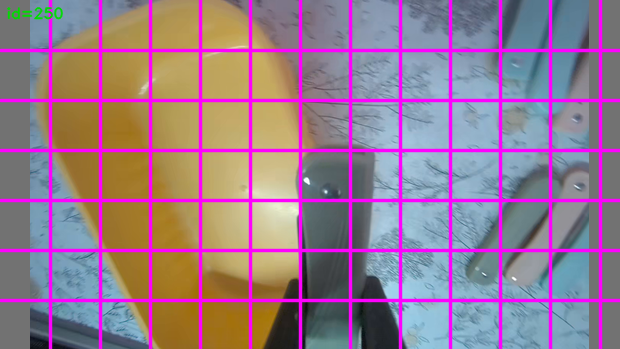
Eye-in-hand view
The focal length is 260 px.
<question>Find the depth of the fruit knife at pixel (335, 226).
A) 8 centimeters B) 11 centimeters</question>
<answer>A</answer>
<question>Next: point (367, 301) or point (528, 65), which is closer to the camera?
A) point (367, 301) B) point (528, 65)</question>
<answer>A</answer>
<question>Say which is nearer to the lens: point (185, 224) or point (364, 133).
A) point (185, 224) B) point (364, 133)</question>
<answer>B</answer>
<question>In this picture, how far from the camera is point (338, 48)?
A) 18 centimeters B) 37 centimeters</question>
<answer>A</answer>
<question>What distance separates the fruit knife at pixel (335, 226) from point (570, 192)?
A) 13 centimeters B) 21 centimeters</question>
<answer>B</answer>
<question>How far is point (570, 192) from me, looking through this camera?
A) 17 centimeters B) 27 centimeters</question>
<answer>A</answer>
